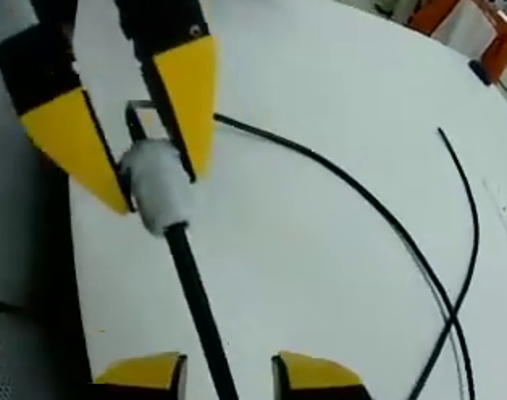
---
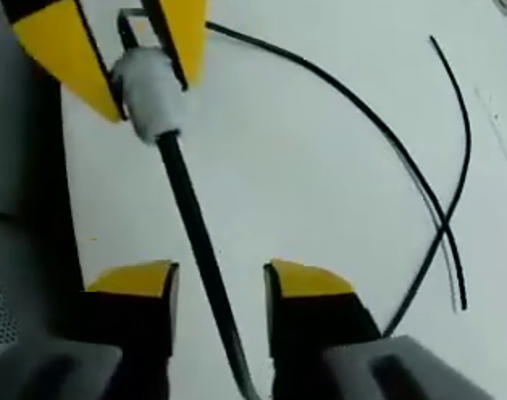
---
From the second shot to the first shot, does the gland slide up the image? no
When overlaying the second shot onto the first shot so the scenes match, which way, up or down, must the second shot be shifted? down
